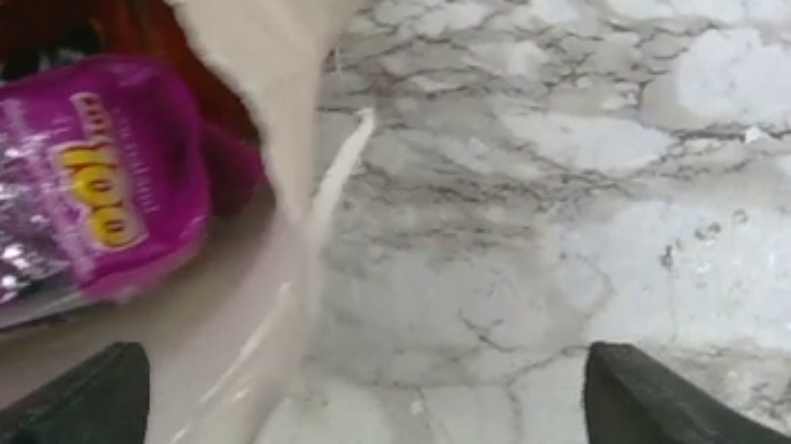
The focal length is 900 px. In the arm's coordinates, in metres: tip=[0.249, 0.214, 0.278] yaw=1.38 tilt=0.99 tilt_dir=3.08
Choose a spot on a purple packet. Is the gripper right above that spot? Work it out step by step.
Purple packet: at (53, 191)
Going straight down, the gripper lands at: (497, 344)
Gap right in the picture ≈ -0.101 m
Gap up in the picture ≈ 0.044 m
Picture right, in the arm's axes = (cos(yaw), sin(yaw)) = (cos(1.38), sin(1.38)) = (0.190, 0.982)
Picture up, in the arm's axes = (-sin(yaw), cos(yaw)) = (-0.982, 0.190)
Move = gap right · picture right + gap up · picture up = -0.101 · (0.190, 0.982) + 0.044 · (-0.982, 0.190) = (-0.062, -0.091) m
Target = tip + move = (0.249, 0.214) + (-0.062, -0.091) = (0.187, 0.123) m
Distance to move = √((-0.062)² + (-0.091)²) = 0.110 m
Lined up (within 0.02 m)? 0.110 ≥ 0.02, so no
